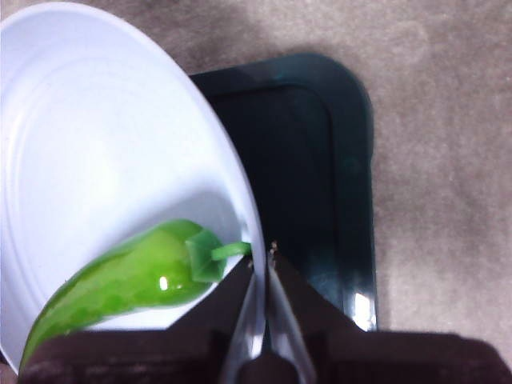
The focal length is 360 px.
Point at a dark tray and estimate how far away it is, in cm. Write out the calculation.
Position in the image: (294, 112)
Opposite edges: (267, 60), (375, 298)
Size in the image = sqrt((375 - 267)^2 + (298 - 60)^2) = 261 px
Physical size ≈ 9.8 cm
Depth = focal length * physical size / size in the image = 360 * 9.8 / 261 = 13.5 cm
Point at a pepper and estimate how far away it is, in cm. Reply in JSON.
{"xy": [166, 266], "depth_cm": 13.0}
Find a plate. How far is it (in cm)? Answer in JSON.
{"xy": [116, 148], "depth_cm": 15.9}
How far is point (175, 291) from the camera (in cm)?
13.0
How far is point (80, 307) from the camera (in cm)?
15.1
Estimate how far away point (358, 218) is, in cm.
13.2
